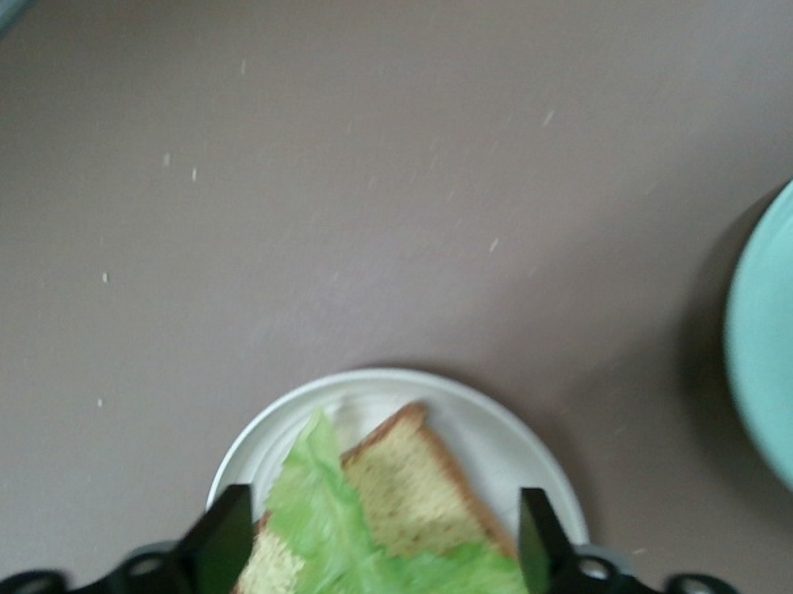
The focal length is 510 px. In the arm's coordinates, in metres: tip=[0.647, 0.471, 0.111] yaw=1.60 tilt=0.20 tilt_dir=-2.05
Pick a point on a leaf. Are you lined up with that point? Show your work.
Leaf: pixel (381, 568)
Where the gripper would land: (434, 431)
Offset right in the picture ≈ -0.023 m
Offset up in the picture ≈ -0.059 m
Picture right, in the arm's axes = (cos(yaw), sin(yaw)) = (cos(1.60), sin(1.60)) = (-0.029, 1.000)
Picture up, in the arm's axes = (-sin(yaw), cos(yaw)) = (-1.000, -0.029)
Move = offset right × picture right + offset up × picture up = -0.023 × (-0.029, 1.000) + (-0.059) × (-1.000, -0.029) = (0.060, -0.021) m
Target = tip + move = (0.647, 0.471) + (0.060, -0.021) = (0.707, 0.450) m
Length of the move = √(0.060² + (-0.021)²) = 0.064 m
Lined up (within 0.02 m)? 0.064 ≥ 0.02, so no
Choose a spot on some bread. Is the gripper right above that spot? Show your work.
Bread: pixel (409, 485)
Where the gripper would land: (434, 431)
Offset right in the picture ≈ -0.013 m
Offset up in the picture ≈ -0.026 m
Picture right, in the arm's axes = (cos(yaw), sin(yaw)) = (cos(1.60), sin(1.60)) = (-0.029, 1.000)
Picture up, in the arm's axes = (-sin(yaw), cos(yaw)) = (-1.000, -0.029)
Move = offset right × picture right + offset up × picture up = -0.013 × (-0.029, 1.000) + (-0.026) × (-1.000, -0.029) = (0.026, -0.012) m
Target = tip + move = (0.647, 0.471) + (0.026, -0.012) = (0.673, 0.459) m
Length of the move = √(0.026² + (-0.012)²) = 0.029 m
Lined up (within 0.02 m)? 0.029 ≥ 0.02, so no
